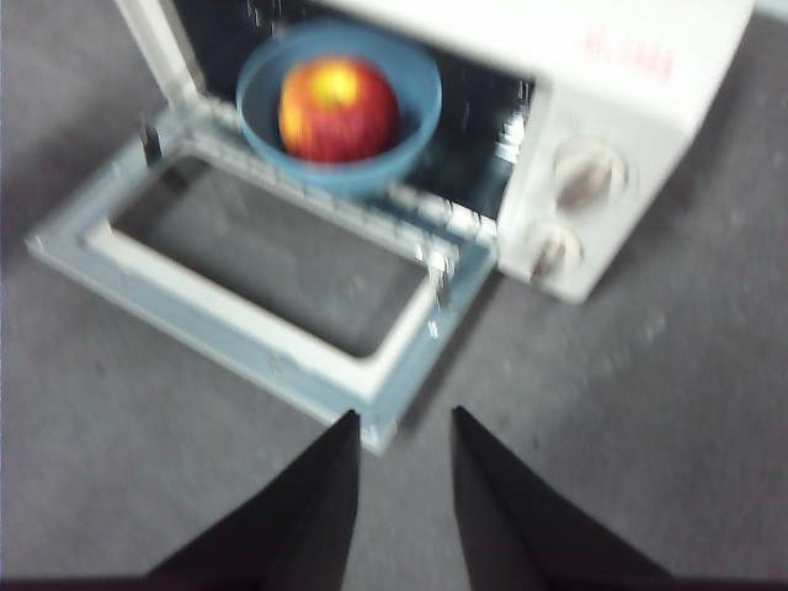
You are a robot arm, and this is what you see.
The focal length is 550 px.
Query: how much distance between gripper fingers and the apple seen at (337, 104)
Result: About 252 millimetres.
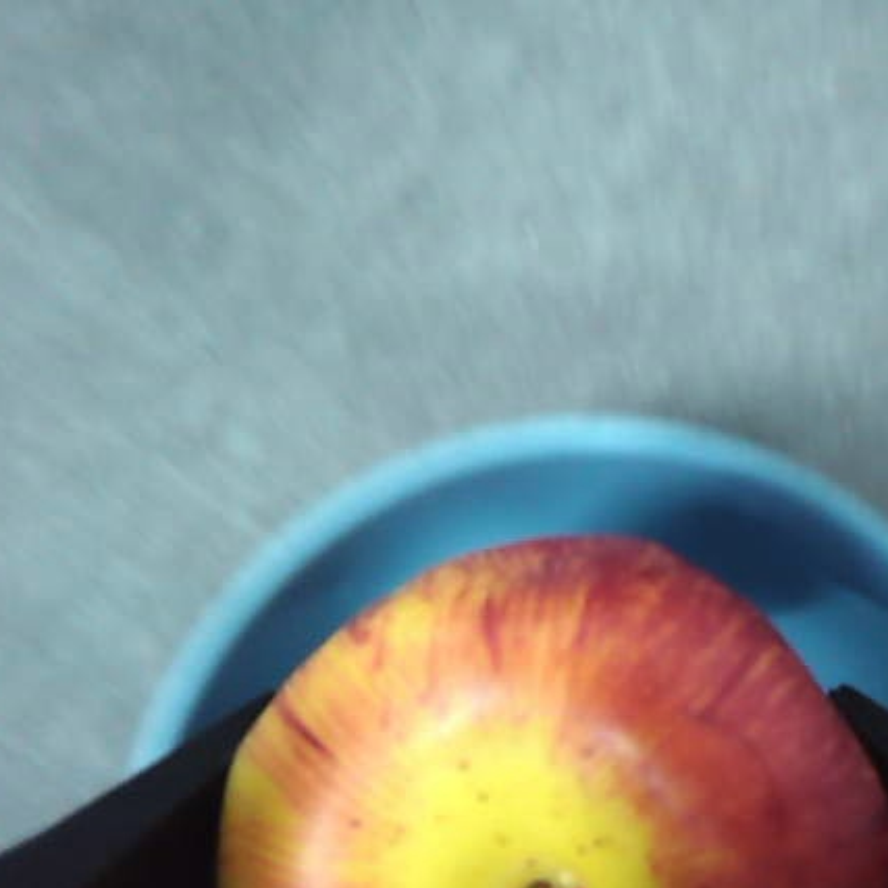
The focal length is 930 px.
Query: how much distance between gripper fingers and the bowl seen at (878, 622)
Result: About 52 millimetres.
